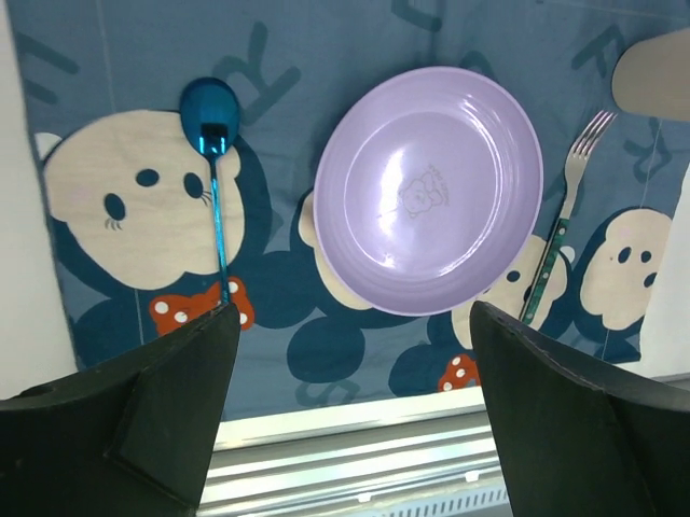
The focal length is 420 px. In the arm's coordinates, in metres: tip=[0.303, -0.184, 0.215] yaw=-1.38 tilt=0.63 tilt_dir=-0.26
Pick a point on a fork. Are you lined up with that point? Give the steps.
Fork: at (583, 145)
Spot straight below the gripper: (280, 210)
Error right in the picture ≈ 0.282 m
Error up in the picture ≈ 0.043 m
Picture right, in the arm's axes = (cos(yaw), sin(yaw)) = (cos(-1.38), sin(-1.38)) = (0.190, -0.982)
Picture up, in the arm's axes = (-sin(yaw), cos(yaw)) = (0.982, 0.190)
Move = error right × picture right + error up × picture up = 0.282 × (0.190, -0.982) + 0.043 × (0.982, 0.190) = (0.096, -0.269) m
New position = tip + move = (0.303, -0.184) + (0.096, -0.269) = (0.399, -0.453) m
Distance to move = √(0.096² + (-0.269)²) = 0.286 m
Lined up (within 0.02 m)? 0.286 ≥ 0.02, so no
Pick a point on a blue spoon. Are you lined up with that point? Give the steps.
Blue spoon: at (209, 108)
Spot straight below the gripper: (280, 210)
Error right in the picture ≈ -0.045 m
Error up in the picture ≈ 0.076 m
Picture right, in the arm's axes = (cos(yaw), sin(yaw)) = (cos(-1.38), sin(-1.38)) = (0.190, -0.982)
Picture up, in the arm's axes = (-sin(yaw), cos(yaw)) = (0.982, 0.190)
Move = error right × picture right + error up × picture up = -0.045 × (0.190, -0.982) + 0.076 × (0.982, 0.190) = (0.066, 0.059) m
New position = tip + move = (0.303, -0.184) + (0.066, 0.059) = (0.369, -0.125) m
Distance to move = √(0.066² + 0.059²) = 0.089 m
Lined up (within 0.02 m)? 0.089 ≥ 0.02, so no
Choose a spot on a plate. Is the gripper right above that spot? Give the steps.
Plate: at (429, 175)
Spot straight below the gripper: (280, 210)
Error right in the picture ≈ 0.126 m
Error up in the picture ≈ 0.023 m
Picture right, in the arm's axes = (cos(yaw), sin(yaw)) = (cos(-1.38), sin(-1.38)) = (0.190, -0.982)
Picture up, in the arm's axes = (-sin(yaw), cos(yaw)) = (0.982, 0.190)
Move = error right × picture right + error up × picture up = 0.126 × (0.190, -0.982) + 0.023 × (0.982, 0.190) = (0.047, -0.119) m
New position = tip + move = (0.303, -0.184) + (0.047, -0.119) = (0.350, -0.303) m
Distance to move = √(0.047² + (-0.119)²) = 0.128 m
Lined up (within 0.02 m)? 0.128 ≥ 0.02, so no
